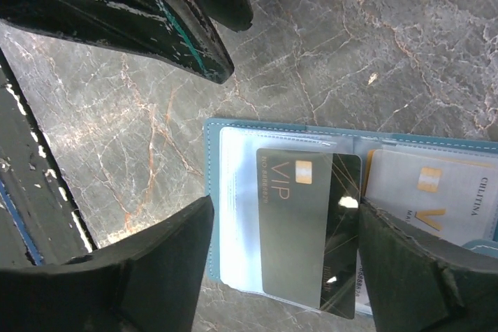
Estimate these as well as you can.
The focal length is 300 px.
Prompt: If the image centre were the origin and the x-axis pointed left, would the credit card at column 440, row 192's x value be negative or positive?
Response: negative

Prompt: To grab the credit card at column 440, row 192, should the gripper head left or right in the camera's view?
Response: right

